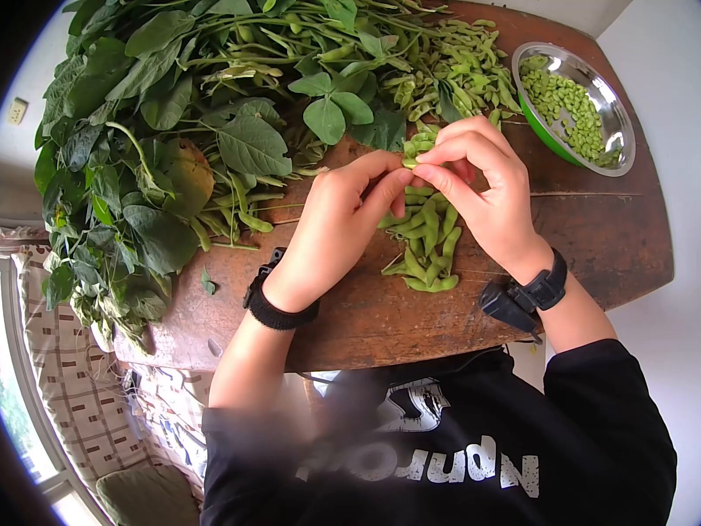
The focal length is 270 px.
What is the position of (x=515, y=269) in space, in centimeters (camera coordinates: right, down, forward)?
(14.5, 0.6, 20.6)

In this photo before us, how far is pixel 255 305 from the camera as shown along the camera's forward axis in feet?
0.68

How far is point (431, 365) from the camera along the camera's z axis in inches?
14.84

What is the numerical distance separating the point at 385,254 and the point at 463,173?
125mm

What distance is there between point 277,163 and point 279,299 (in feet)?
0.50

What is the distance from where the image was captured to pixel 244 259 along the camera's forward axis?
312 mm

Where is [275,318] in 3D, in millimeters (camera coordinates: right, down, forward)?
(-59, 43, 202)

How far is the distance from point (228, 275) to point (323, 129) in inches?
8.08

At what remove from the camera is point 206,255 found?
31.9 cm

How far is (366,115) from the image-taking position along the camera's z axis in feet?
0.80

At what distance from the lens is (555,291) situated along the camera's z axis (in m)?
0.19

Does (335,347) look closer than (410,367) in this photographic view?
Yes

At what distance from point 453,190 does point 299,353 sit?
0.786 feet

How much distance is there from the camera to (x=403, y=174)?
0.644 ft

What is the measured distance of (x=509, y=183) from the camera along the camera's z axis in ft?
0.51

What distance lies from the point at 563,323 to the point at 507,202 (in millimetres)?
159

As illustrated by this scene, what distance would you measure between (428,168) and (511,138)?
0.643 ft

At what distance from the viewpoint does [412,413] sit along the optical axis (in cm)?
27.1

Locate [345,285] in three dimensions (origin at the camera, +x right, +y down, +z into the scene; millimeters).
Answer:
(-5, 25, 295)
